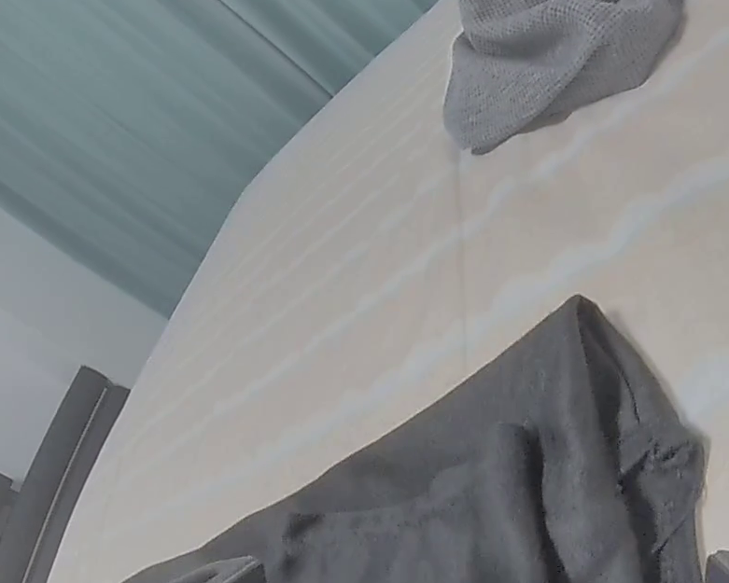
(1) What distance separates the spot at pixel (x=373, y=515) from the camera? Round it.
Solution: 17 cm from the camera.
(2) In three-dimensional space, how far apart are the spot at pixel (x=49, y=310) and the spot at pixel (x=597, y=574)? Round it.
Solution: 268 cm
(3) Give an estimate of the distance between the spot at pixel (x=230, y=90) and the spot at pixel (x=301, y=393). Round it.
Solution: I get 164 cm.
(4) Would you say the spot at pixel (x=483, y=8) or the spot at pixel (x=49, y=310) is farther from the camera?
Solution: the spot at pixel (x=49, y=310)
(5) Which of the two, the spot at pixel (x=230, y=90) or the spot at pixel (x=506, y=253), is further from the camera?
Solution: The spot at pixel (x=230, y=90) is more distant.
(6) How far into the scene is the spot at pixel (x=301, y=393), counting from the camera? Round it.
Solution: Maybe 31 cm.
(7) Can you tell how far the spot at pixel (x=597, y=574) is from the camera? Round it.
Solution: The camera is 9 cm from the spot at pixel (x=597, y=574).
